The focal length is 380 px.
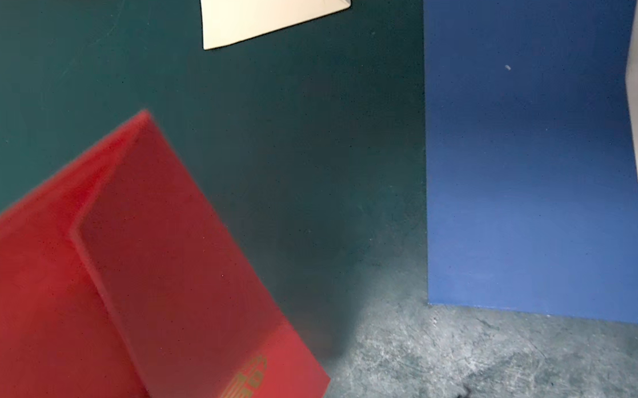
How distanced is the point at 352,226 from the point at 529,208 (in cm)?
9.6

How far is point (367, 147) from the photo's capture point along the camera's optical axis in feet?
0.771

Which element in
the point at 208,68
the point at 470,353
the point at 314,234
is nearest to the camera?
the point at 470,353

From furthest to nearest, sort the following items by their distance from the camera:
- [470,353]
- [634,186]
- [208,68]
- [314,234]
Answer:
[208,68]
[314,234]
[470,353]
[634,186]

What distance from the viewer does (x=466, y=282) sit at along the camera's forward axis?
0.216 m

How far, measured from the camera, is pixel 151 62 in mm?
297

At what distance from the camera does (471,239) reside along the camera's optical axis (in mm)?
213

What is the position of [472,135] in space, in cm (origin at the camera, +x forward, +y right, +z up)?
(21.1, 8.2, 3.2)

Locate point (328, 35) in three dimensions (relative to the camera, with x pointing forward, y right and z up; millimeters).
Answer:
(241, 5, 95)

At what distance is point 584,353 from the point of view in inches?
7.79

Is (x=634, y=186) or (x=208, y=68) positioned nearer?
(x=634, y=186)

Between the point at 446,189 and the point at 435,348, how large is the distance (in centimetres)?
8.6

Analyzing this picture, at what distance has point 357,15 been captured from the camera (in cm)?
23.4

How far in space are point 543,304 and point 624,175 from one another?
69 millimetres

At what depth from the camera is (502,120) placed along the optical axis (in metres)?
0.205

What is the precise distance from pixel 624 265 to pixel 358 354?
0.480 feet

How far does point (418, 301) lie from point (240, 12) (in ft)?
0.692

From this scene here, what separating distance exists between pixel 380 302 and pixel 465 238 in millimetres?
62

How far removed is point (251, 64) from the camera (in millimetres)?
263

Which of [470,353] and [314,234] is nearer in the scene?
[470,353]

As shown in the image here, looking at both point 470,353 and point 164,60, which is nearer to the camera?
point 470,353

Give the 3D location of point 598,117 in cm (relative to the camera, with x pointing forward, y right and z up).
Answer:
(18.9, 13.2, 3.6)

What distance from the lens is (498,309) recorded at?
0.212 meters
